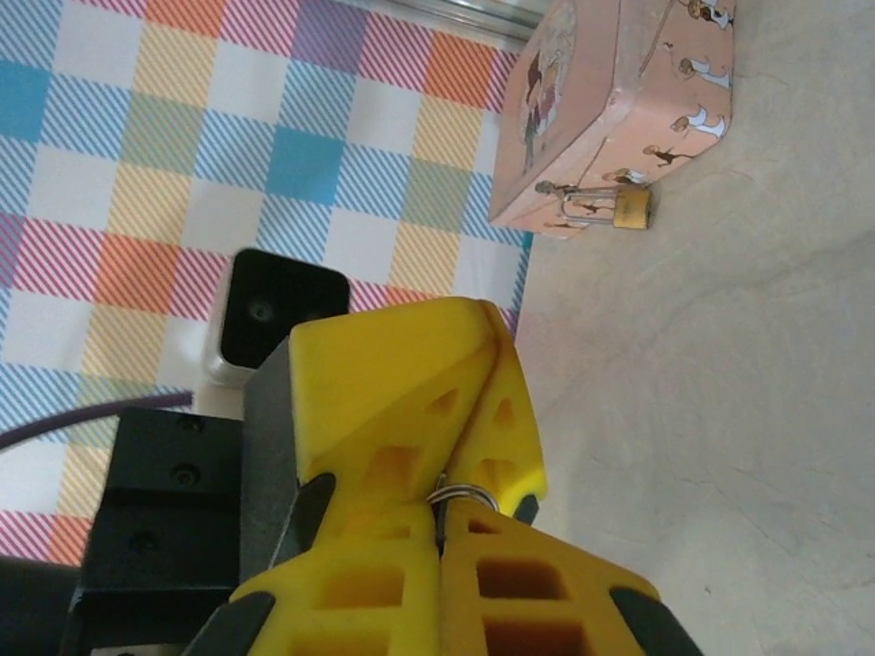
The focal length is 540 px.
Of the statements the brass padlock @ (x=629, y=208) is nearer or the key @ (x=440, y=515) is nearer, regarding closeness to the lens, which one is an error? the brass padlock is nearer
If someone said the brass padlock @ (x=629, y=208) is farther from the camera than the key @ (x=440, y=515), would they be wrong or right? right
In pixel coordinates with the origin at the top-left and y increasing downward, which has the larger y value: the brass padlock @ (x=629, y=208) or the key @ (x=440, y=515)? the key
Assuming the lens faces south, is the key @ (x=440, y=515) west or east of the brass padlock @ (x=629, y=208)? east
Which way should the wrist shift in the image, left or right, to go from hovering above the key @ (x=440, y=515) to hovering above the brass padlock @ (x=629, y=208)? right
